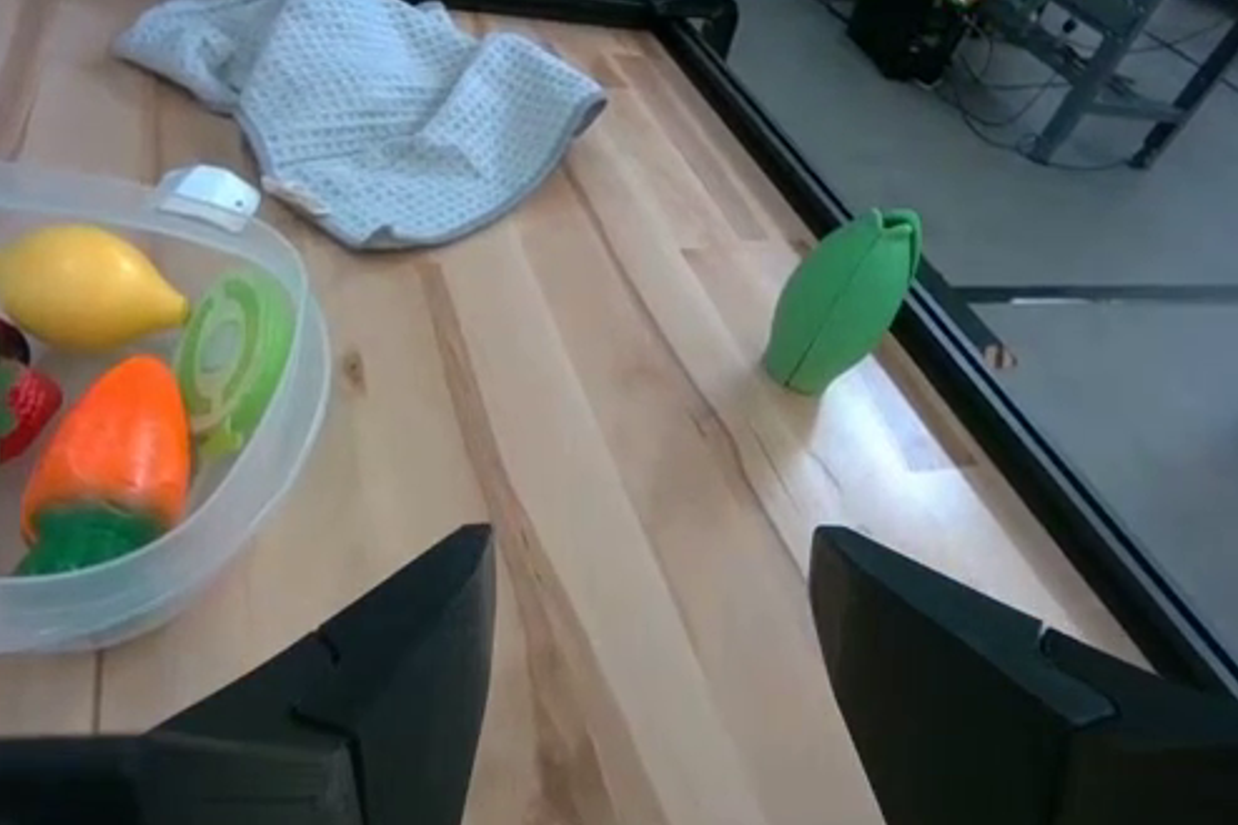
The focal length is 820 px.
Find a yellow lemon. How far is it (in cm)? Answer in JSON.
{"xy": [81, 289], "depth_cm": 27.1}
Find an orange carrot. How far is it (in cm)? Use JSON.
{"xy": [114, 460], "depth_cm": 22.1}
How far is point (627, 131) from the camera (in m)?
0.533
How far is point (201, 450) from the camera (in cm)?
25.2
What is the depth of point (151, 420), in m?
0.240
